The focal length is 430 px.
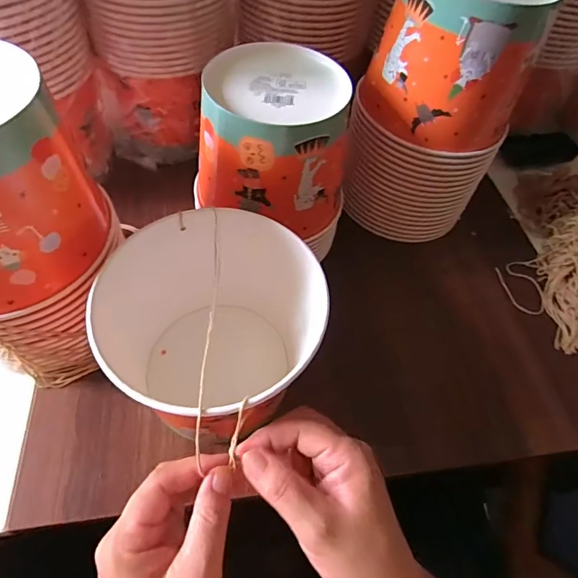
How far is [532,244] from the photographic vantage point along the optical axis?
54.5 cm

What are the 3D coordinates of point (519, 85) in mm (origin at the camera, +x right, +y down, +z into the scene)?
(212, -188, 379)

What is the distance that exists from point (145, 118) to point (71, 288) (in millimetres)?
273

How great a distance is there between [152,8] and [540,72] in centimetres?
50.8

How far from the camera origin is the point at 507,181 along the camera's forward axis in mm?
618

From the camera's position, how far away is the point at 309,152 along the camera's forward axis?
1.158 feet

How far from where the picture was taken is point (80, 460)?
0.359 meters

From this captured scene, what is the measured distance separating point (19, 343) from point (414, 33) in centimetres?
42.0

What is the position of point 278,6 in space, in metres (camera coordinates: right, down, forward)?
(-0.011, -0.306, 0.433)

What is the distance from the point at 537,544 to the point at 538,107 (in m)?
0.643

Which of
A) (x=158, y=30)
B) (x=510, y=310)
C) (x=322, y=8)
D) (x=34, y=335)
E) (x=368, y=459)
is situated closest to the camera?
(x=368, y=459)

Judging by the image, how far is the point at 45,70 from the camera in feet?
1.255

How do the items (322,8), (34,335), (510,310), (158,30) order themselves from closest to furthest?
(34,335) → (158,30) → (322,8) → (510,310)

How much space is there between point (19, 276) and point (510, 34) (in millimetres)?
419

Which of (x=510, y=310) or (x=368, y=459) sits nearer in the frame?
(x=368, y=459)

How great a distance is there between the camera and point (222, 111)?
33.6 centimetres

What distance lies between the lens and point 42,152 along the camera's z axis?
0.266m

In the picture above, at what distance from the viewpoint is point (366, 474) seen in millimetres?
262

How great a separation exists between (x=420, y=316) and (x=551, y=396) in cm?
14.3

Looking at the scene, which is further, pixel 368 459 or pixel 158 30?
pixel 158 30

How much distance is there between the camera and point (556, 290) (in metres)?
0.496

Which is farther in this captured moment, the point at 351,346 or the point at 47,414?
the point at 351,346

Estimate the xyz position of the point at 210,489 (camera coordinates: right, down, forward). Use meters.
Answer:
(-0.046, 0.115, 0.258)
